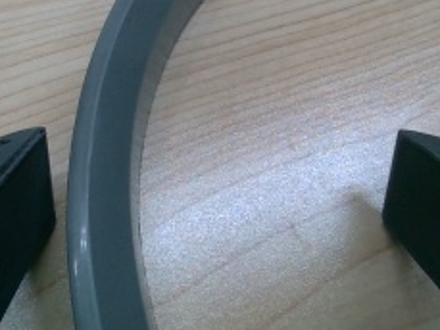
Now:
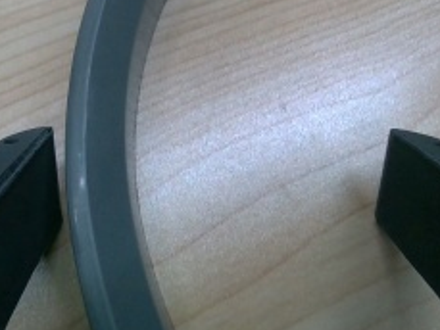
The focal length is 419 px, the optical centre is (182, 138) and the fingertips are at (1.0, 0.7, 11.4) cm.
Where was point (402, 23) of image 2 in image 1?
[410, 70]
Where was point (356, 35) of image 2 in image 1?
[364, 79]
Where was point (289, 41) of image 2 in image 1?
[297, 82]
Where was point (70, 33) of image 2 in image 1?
[80, 69]
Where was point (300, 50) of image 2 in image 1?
[309, 92]
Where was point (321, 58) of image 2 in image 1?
[330, 100]
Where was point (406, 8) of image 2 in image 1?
[413, 55]
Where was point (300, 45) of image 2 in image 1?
[308, 86]
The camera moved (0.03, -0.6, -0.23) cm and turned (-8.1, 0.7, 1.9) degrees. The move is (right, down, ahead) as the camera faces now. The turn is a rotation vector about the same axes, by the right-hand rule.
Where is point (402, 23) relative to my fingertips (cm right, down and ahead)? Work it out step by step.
Match in image 1: (410, 70)
Lens distortion: small
Corrected for the turn = (410, 70) rotated by (8.1, -0.7, -1.9) degrees = (408, 0)
Disparity in y = 0 - 23 = -23 px
Pixels from centre = 0 - 138 = -138 px
Depth = (focal length · move down - pixels from centre · move ahead) / disparity = (419 · (-0.6) - (-138) · (-0.23)) / (-23) = (-251.4 - 31.74) / (-23) = -283.14 / (-23) = 12.3 cm
Right of the camera = (x - centre x) · depth / focal length = (402 - 182) · 12.3 / 419 = 6.5 cm
Down from the camera = (y - centre y) · depth / focal length = (23 - 138) · 12.3 / 419 = -3.4 cm
Offset = (right, down, depth) - fingertips = (6.5, -3.4, 12.3) - (1.0, 0.7, 11.4) = (5.5, -4.1, 0.9) cm
Would the fingertips close on that exact spot? no
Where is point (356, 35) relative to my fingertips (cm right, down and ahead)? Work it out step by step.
Match in image 1: (364, 79)
Lens distortion: small
Corrected for the turn = (364, 79) rotated by (8.1, -0.7, -1.9) degrees = (360, 11)
Disparity in y = 11 - 35 = -24 px
Pixels from centre = 11 - 138 = -127 px
Depth = (focal length · move down - pixels from centre · move ahead) / disparity = (419 · (-0.6) - (-127) · (-0.23)) / (-24) = (-251.4 - 29.21) / (-24) = -280.61 / (-24) = 11.7 cm
Right of the camera = (x - centre x) · depth / focal length = (356 - 182) · 11.7 / 419 = 4.9 cm
Down from the camera = (y - centre y) · depth / focal length = (35 - 138) · 11.7 / 419 = -2.9 cm
Offset = (right, down, depth) - fingertips = (4.9, -2.9, 11.7) - (1.0, 0.7, 11.4) = (3.9, -3.6, 0.3) cm
Would the fingertips close on that exact spot? no
